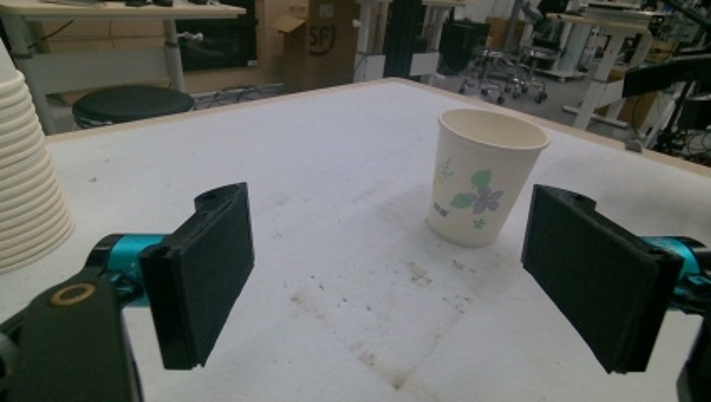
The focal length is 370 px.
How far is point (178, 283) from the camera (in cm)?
6.6
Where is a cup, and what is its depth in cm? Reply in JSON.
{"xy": [475, 156], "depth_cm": 21.8}
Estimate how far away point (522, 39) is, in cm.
400.8
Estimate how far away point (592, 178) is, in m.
0.386
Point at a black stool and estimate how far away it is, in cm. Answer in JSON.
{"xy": [116, 104], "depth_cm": 101.0}
